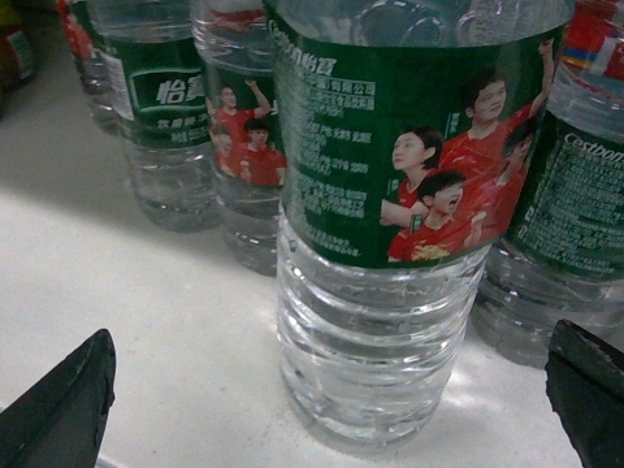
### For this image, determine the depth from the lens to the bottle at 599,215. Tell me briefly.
The depth is 16.5 centimeters.

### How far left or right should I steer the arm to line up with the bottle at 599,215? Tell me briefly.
For the bottle at 599,215: 9.3 centimeters to the right.

